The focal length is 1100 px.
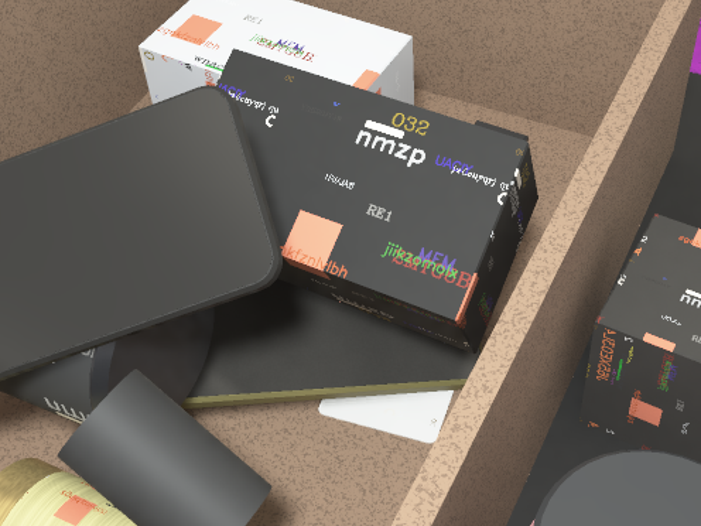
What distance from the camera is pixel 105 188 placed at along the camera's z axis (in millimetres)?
387

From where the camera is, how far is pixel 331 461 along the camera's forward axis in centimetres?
46.7

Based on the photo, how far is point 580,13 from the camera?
0.538m

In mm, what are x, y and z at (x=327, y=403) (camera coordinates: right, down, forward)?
(-10, 62, 486)

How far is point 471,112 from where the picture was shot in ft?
2.001

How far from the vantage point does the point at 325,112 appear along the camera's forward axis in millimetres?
433

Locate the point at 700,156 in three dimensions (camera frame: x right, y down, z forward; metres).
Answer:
(0.187, -0.057, 0.580)

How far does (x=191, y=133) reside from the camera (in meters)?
0.382

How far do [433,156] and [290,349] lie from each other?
0.113m

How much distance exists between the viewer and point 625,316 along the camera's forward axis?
16.62 inches

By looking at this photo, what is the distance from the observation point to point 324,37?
1.755 feet

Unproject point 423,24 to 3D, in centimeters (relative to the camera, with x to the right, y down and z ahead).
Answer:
(3.9, -12.9, 59.0)

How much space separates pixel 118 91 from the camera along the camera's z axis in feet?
2.008
